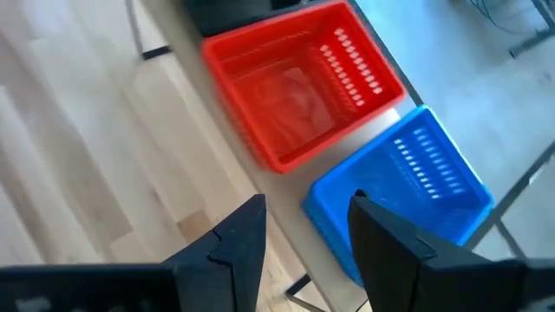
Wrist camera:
How far across, left or right, is the blue basket near (409, 168) from the jaws (m)? Tell me briefly.
Approximately 0.127 metres right.

Are my finger tips less than 0.1 metres off from the red basket near (307, 81)? Answer yes or no.
no

Depth of the blue basket near (409, 168) from the viewer (m)? Tell me briefly.
The camera is 0.304 metres from the blue basket near (409, 168).

